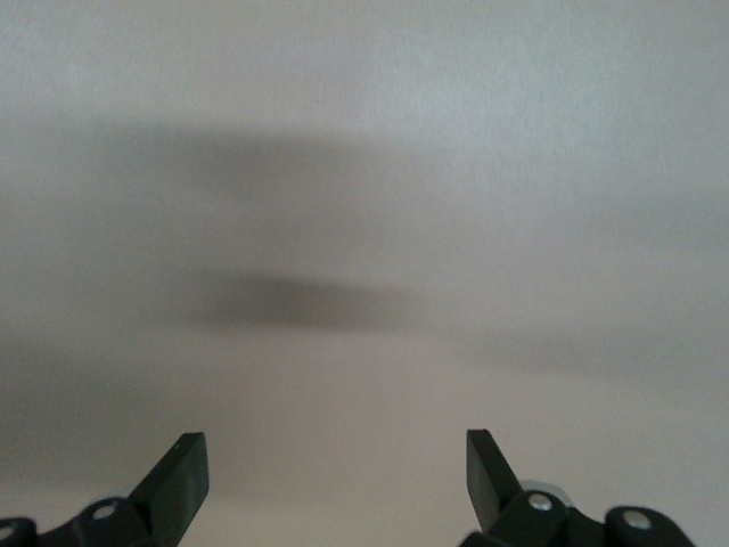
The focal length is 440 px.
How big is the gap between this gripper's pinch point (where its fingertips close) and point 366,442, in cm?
17.2

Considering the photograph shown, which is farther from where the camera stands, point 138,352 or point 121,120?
point 138,352

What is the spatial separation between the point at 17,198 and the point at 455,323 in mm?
289

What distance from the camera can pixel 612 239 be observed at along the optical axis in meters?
0.272

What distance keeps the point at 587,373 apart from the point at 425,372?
0.111 metres

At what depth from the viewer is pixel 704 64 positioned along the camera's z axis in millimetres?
240

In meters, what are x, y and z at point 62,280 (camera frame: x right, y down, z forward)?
(-0.203, 0.004, 0.290)

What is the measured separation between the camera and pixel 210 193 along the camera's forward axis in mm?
269

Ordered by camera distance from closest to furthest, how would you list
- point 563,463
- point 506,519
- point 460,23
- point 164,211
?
point 506,519, point 460,23, point 164,211, point 563,463

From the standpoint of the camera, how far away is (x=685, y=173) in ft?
0.849

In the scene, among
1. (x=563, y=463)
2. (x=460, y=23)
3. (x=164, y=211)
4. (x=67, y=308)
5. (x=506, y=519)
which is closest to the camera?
(x=506, y=519)

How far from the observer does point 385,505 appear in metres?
0.342

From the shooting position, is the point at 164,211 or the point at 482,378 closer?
the point at 164,211

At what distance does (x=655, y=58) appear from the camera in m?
0.240

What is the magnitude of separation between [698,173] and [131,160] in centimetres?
33.9

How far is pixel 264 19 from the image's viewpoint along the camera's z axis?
0.784 feet

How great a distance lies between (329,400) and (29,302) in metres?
0.215

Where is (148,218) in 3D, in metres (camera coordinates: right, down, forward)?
(-0.137, -0.036, 0.275)

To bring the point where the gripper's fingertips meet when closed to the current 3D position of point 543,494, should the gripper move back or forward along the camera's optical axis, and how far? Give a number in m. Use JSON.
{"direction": "back", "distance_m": 0.058}

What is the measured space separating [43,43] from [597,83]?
311 millimetres

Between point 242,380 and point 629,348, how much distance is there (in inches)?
10.49

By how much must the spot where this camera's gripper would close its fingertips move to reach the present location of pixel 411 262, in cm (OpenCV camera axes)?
(3.9, -6.8, 11.6)

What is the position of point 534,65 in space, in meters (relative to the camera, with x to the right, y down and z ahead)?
(0.093, -0.116, 0.243)

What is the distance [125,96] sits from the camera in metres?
0.253

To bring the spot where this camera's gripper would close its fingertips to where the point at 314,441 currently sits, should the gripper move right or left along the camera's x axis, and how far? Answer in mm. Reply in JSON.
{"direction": "left", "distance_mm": 28}

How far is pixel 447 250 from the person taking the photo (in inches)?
10.90
